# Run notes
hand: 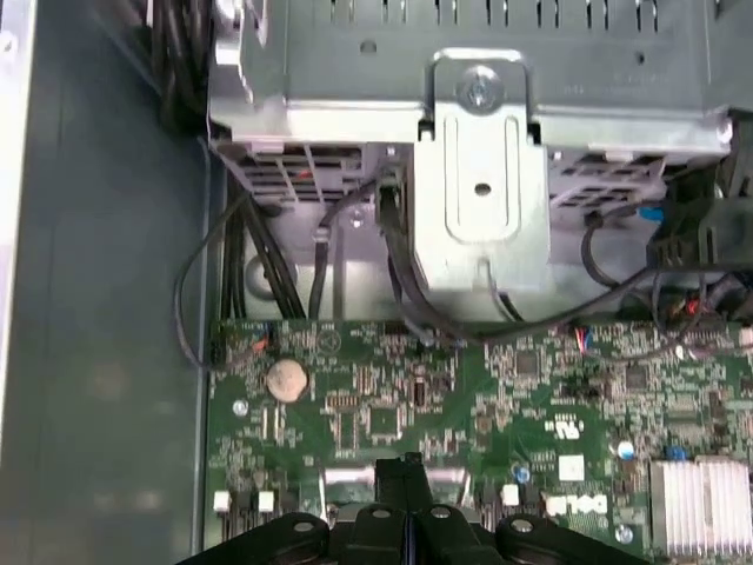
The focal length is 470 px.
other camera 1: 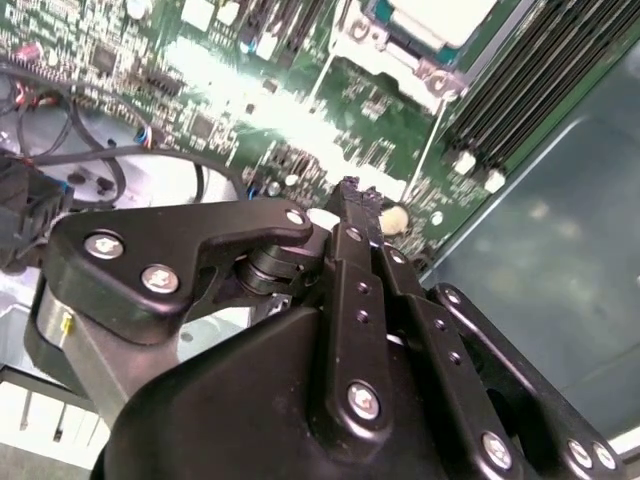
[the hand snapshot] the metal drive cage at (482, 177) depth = 6.5 inches
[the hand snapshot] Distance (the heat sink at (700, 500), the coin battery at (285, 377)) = 8.5 inches
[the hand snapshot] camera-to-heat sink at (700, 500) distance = 9.0 inches
